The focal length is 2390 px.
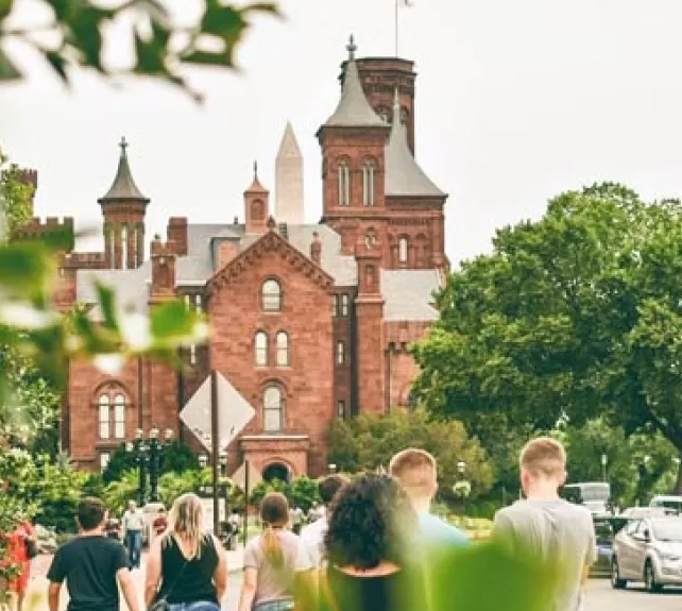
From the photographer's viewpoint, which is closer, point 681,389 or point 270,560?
point 270,560

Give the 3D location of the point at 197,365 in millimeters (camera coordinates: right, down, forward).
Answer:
(-73, 30, 1221)

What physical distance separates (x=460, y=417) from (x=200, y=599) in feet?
135

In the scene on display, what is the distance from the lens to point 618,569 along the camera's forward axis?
132ft

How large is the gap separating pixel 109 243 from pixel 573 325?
173 feet

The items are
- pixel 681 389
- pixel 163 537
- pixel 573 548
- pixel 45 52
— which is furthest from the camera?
pixel 681 389

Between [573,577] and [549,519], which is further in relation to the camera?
[549,519]

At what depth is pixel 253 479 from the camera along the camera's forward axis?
7599cm

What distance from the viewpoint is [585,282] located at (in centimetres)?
5493

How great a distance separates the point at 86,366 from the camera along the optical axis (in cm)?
116

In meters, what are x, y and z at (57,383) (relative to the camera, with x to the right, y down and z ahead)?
(-0.14, 0.04, 1.21)

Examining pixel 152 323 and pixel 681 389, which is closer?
pixel 152 323

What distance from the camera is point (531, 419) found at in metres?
54.1

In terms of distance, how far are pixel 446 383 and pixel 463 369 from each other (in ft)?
1.89

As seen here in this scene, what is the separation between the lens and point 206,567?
14826 millimetres

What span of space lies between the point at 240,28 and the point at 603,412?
52871 mm

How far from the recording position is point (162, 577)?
14.9 m

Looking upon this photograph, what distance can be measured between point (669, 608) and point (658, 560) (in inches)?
205

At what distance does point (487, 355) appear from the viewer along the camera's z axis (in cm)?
5448

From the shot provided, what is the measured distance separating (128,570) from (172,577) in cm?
31

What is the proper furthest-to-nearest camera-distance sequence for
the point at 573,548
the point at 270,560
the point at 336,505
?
the point at 336,505 > the point at 270,560 > the point at 573,548

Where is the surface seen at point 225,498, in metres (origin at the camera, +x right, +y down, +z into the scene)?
(-2.91, 4.88, 60.18)

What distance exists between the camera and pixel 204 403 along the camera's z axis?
72.3ft
